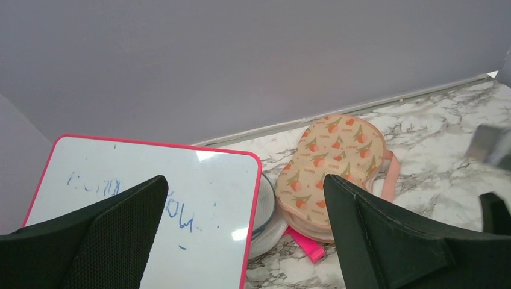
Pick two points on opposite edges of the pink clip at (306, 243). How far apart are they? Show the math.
True span ≈ 6.6 cm
Edge pixels: (294, 229), (321, 259)
Span in the image = √((321 − 294)² + (259 − 229)²) = 40 px
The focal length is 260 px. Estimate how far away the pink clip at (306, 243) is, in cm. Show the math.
Distance from the camera = focal length × true span ÷ span in the image = 260 × 6.6 ÷ 40 = 42.9 cm
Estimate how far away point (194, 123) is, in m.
0.66
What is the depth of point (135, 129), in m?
0.64
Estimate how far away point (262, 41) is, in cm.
55.1
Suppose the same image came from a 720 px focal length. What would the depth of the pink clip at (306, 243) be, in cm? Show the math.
Distance from the camera = focal length × true span ÷ span in the image = 720 × 6.6 ÷ 40 = 118.8 cm
